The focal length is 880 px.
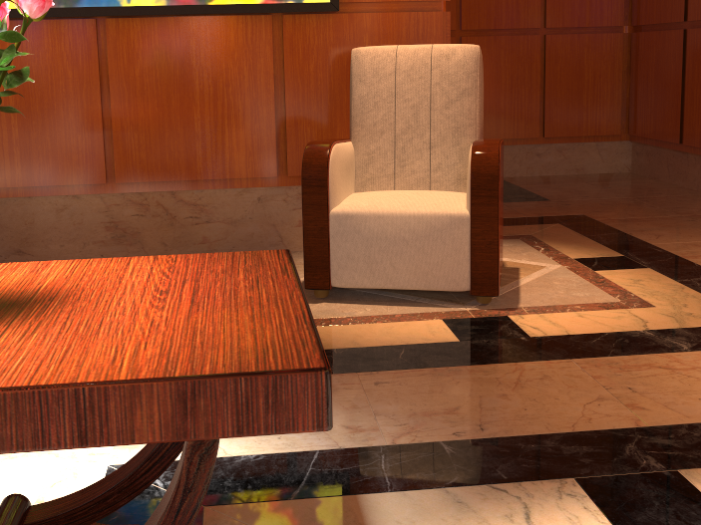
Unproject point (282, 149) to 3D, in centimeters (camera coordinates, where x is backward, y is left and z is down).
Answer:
(-414, 32, -53)

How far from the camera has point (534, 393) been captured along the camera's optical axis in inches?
97.2

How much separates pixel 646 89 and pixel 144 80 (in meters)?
3.87

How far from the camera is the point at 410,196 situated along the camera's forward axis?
3.39m

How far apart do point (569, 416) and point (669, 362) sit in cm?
55

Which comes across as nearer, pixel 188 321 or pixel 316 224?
pixel 188 321

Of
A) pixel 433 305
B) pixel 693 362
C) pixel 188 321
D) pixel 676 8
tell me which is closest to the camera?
pixel 188 321

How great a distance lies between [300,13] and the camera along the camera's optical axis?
4.01 m

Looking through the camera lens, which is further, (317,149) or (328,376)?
(317,149)

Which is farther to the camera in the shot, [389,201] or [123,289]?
[389,201]

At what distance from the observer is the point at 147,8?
12.5 ft

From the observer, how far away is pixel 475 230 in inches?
127

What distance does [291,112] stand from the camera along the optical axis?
409 cm

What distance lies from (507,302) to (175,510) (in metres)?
2.22

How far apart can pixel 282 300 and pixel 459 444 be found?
2.91 feet

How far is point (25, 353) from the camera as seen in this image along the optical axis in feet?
3.96

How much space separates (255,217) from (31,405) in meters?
3.15

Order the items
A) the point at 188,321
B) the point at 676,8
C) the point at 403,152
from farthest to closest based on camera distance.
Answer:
1. the point at 676,8
2. the point at 403,152
3. the point at 188,321

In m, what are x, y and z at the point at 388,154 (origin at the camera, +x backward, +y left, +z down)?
(-3.63, -0.16, -0.44)

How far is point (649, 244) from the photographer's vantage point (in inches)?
168

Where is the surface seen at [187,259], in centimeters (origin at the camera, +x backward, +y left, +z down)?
(-175, 32, -1)

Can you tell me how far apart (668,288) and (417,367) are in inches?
52.6

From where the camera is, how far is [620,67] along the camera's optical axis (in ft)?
21.3
